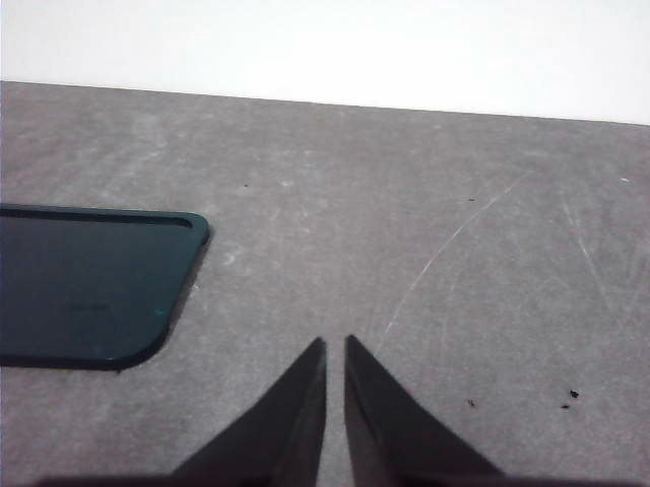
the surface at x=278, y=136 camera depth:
57 centimeters
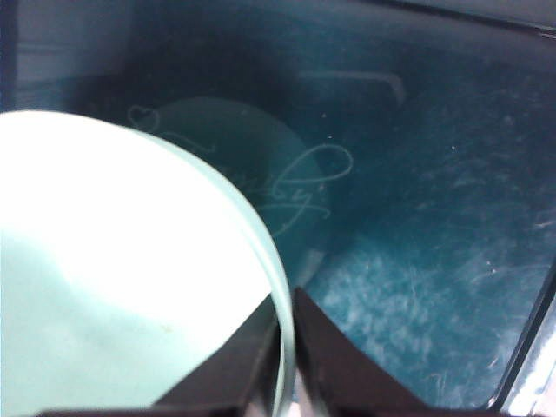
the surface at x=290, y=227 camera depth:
15 centimeters
